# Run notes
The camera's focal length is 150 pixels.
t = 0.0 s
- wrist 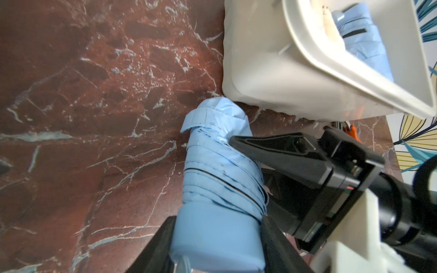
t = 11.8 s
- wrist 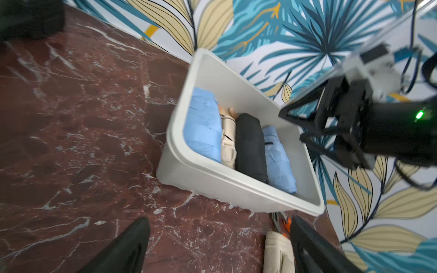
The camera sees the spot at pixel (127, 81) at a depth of 32 centimetres.
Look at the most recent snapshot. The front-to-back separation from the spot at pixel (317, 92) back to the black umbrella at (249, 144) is 8 centimetres.
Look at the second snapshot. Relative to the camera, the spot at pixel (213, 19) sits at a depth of 43 centimetres.
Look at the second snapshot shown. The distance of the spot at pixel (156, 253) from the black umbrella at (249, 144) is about 21 centimetres.
